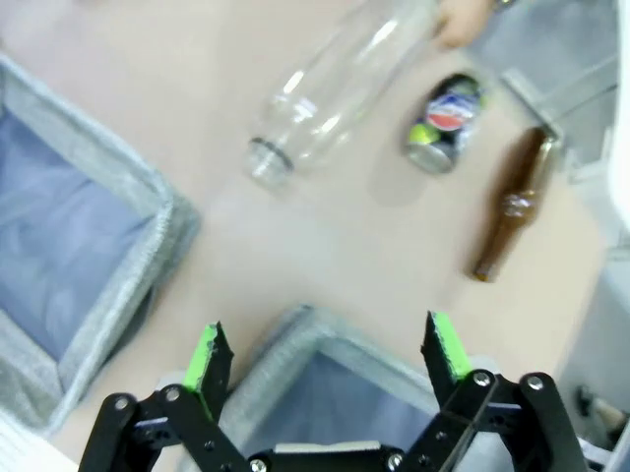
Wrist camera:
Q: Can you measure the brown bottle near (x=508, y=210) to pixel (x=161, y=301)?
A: 339 millimeters.
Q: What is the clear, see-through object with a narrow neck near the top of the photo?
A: A plastic bottle
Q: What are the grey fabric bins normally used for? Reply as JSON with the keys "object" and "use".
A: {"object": "grey fabric bin", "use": "storing or sorting items"}
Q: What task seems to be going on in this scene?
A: Sorting drink containers into bins
